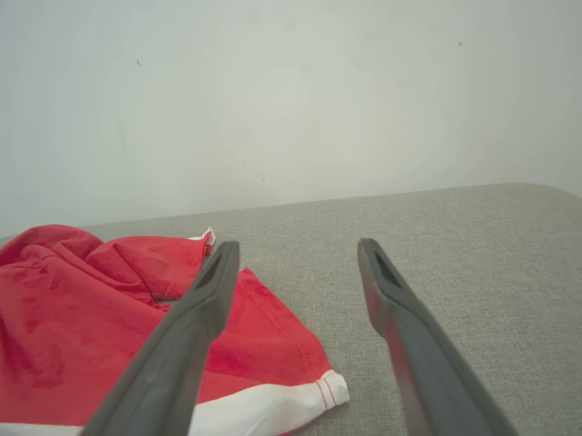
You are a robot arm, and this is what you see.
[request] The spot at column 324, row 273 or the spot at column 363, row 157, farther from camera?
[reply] The spot at column 363, row 157 lies farther out.
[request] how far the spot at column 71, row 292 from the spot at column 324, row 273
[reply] 22.4 cm
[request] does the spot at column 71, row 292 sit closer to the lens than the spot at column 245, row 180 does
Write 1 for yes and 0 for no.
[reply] 1
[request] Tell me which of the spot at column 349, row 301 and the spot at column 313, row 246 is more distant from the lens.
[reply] The spot at column 313, row 246 is farther.
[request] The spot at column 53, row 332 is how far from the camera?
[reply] It's roughly 23.8 cm from the lens.
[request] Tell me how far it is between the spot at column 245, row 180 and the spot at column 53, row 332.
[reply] 45.6 cm
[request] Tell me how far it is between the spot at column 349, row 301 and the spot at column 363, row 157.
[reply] They're about 41.2 cm apart.
